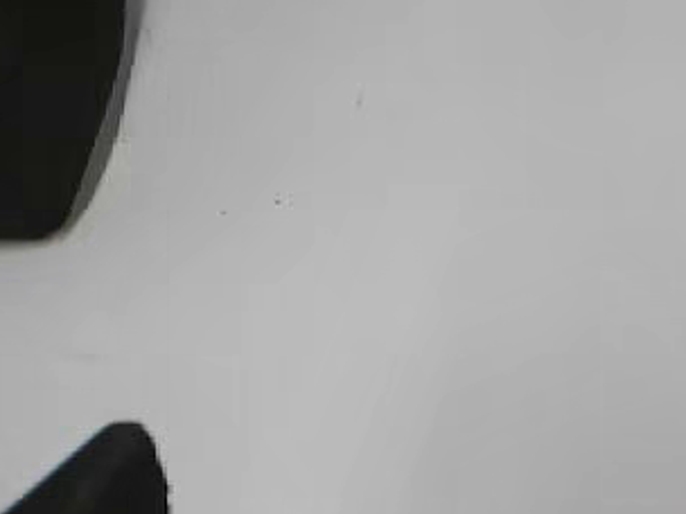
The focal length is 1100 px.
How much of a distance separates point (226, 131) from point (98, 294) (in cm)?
8.1

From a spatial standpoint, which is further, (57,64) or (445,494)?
(57,64)

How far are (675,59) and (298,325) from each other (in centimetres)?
18.7

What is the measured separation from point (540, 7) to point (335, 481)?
0.22 m

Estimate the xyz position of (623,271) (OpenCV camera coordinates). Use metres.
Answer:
(0.098, 0.005, 0.380)

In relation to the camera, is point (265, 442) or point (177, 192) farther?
point (177, 192)

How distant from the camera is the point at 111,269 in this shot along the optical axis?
0.40m

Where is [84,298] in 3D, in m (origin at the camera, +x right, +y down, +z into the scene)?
(-0.088, 0.014, 0.391)

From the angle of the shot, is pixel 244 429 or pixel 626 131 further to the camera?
pixel 626 131

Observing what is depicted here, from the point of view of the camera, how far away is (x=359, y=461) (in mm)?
349

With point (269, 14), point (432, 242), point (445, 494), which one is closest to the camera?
point (445, 494)

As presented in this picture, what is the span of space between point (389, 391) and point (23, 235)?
0.14m

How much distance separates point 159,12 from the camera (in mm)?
465

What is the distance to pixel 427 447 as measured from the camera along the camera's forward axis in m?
0.35

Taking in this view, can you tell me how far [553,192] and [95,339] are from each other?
0.17 meters

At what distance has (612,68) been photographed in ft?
1.42

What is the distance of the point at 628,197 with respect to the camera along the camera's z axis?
0.40m

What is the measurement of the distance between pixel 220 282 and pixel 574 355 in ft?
0.41

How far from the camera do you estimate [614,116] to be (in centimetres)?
41.9

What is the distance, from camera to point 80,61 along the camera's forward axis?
40.8 centimetres

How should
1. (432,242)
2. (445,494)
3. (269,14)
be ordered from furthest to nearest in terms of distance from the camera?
(269,14)
(432,242)
(445,494)

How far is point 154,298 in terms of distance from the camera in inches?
15.32

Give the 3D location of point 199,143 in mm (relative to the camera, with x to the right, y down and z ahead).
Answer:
(-53, -43, 426)
